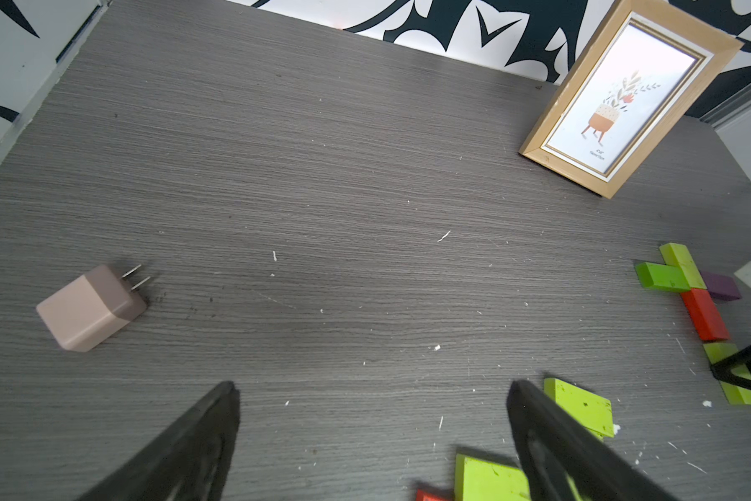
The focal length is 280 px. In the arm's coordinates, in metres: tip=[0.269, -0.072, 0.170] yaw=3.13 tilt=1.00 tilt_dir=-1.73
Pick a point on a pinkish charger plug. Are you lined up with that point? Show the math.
Pinkish charger plug: at (90, 309)
Where the gripper would land, going straight down: (325, 405)
Error right in the image ≈ -0.172 m
Error up in the image ≈ 0.055 m
Image right, in the arm's axes = (cos(yaw), sin(yaw)) = (cos(3.13), sin(3.13)) = (-1.000, 0.012)
Image up, in the arm's axes = (-sin(yaw), cos(yaw)) = (-0.012, -1.000)
Move = error right × image right + error up × image up = -0.172 × (-1.000, 0.012) + 0.055 × (-0.012, -1.000) = (0.171, -0.057) m
Target = tip + move = (0.269, -0.072) + (0.171, -0.057) = (0.440, -0.129) m
Distance to move = √(0.171² + (-0.057)²) = 0.180 m
Lined up (within 0.02 m)? 0.180 ≥ 0.02, so no
